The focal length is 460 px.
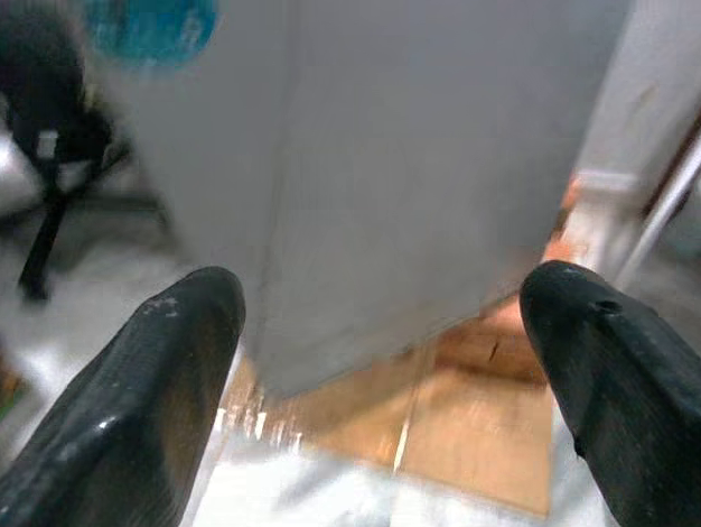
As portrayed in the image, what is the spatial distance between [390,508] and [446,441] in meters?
0.145

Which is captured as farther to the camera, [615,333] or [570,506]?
[570,506]

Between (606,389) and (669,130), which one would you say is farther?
(669,130)

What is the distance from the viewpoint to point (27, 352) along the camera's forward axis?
101.9 centimetres

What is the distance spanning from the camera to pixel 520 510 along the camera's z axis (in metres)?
0.708

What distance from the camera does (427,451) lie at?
2.559 feet

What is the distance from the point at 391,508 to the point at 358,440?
0.122m

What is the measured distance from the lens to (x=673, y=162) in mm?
961

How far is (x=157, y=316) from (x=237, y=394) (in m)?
0.872

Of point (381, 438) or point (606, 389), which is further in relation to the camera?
point (381, 438)

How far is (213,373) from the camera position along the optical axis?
8.1cm

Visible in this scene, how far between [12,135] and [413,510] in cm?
97.4

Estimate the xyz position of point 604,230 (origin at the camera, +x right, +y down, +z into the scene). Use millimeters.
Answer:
(577, -75, 1027)

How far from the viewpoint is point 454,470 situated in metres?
0.757

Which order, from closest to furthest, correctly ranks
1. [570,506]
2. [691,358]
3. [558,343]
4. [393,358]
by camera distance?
[691,358]
[558,343]
[570,506]
[393,358]

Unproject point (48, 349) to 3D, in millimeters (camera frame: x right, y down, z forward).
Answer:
(-670, 191, 1018)

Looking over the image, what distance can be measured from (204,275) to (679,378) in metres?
0.079

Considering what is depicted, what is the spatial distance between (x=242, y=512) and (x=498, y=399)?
48.1 centimetres

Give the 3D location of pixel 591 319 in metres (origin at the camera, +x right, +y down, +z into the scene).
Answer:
(0.039, 0.009, 0.073)

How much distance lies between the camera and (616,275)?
943 mm

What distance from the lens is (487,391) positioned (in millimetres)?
836

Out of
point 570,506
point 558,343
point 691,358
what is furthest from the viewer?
point 570,506

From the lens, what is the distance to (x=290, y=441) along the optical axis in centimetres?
81.5
